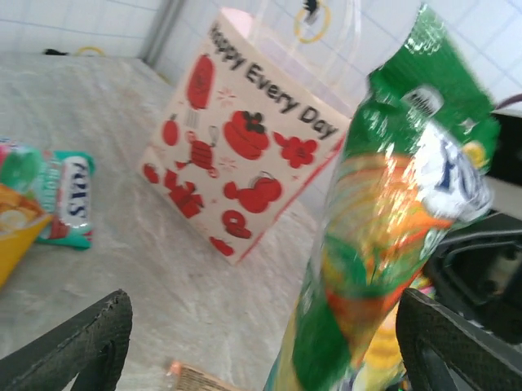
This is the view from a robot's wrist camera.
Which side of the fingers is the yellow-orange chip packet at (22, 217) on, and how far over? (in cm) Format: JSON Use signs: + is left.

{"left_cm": 23}

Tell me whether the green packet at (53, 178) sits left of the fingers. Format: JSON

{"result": true}

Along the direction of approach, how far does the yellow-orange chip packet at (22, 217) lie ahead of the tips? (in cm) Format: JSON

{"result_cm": 18}

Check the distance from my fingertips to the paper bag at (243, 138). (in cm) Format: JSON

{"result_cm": 28}

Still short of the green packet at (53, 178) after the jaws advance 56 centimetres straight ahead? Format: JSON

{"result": false}

